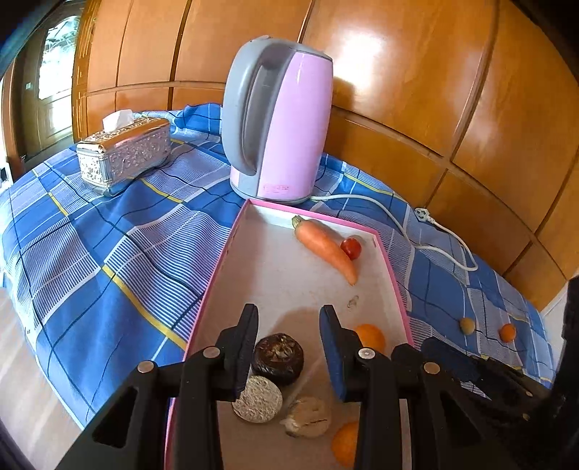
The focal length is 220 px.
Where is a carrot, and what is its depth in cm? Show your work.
Pixel: (308, 232)
Endpoints: (292, 219), (357, 273)
Span in pixels = √((357 - 292)² + (273 - 219)²) = 85 px
True span ≈ 10.5 cm
Depth = focal length × true span / span in pixels = 220 × 10.5 / 85 = 27.2 cm
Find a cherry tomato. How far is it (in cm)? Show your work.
Pixel: (350, 245)
Endpoints: (344, 239), (359, 255)
Span in pixels = √((359 - 344)² + (255 - 239)²) = 22 px
True span ≈ 2.8 cm
Depth = focal length × true span / span in pixels = 220 × 2.8 / 22 = 28.0 cm
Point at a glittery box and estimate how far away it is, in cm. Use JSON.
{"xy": [111, 159], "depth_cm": 24.3}
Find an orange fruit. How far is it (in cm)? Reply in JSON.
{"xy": [350, 428], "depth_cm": 11.5}
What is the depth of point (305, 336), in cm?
19.2
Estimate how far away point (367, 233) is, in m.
0.29
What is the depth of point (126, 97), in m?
0.52
